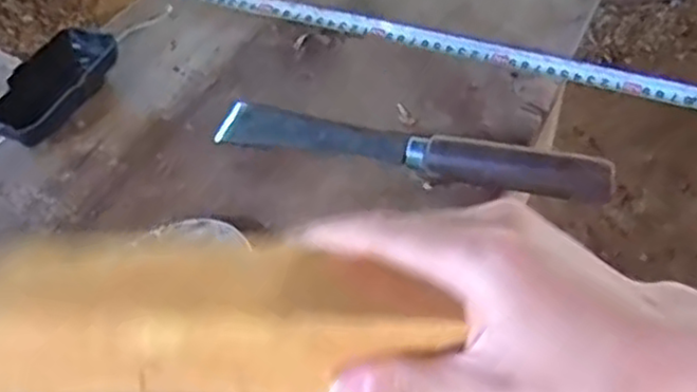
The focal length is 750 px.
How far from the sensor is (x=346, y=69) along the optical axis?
0.574 metres

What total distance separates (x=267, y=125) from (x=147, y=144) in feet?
0.278

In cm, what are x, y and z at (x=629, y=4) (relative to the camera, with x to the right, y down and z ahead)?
(65.6, -44.6, 174.1)

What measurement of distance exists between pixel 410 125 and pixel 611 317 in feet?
0.857

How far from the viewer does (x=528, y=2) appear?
627 millimetres

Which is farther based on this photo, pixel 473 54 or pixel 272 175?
pixel 473 54

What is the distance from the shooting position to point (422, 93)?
551 mm

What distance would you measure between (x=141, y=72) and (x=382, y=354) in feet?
1.193

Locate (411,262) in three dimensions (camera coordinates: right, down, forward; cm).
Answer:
(2.4, 2.5, 28.9)

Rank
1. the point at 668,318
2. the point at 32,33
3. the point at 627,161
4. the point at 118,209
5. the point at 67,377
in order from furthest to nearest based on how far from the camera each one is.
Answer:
the point at 32,33 → the point at 627,161 → the point at 118,209 → the point at 668,318 → the point at 67,377

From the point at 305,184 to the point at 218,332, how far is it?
228 mm

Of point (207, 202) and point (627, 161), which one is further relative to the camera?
point (627, 161)

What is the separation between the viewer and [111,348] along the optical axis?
10.38 inches

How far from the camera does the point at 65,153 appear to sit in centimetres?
52.3

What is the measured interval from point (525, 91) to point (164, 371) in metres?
0.363

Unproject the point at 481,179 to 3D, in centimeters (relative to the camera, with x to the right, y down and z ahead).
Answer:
(8.5, -1.1, 48.1)

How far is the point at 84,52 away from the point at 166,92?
73 mm

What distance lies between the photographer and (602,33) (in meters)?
1.704

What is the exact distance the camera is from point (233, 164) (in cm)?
51.6

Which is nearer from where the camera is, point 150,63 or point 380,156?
point 380,156

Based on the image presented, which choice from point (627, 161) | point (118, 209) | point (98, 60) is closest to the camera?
point (118, 209)

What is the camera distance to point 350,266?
0.981 feet

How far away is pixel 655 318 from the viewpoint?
0.993 feet
